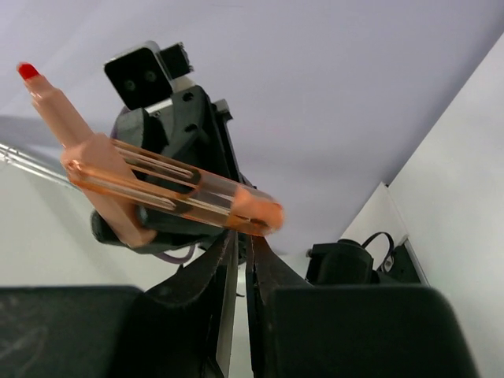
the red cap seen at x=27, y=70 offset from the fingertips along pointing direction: 1.8 centimeters
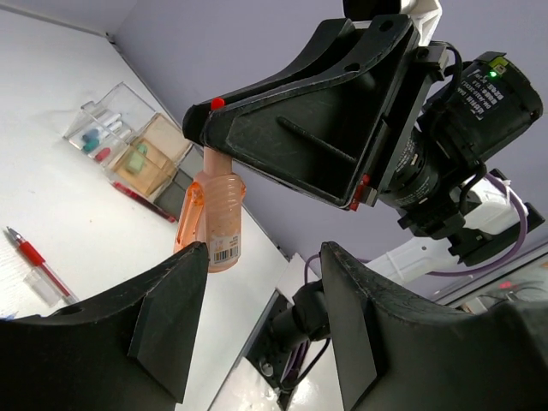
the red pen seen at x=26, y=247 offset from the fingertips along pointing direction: 11.2 centimeters
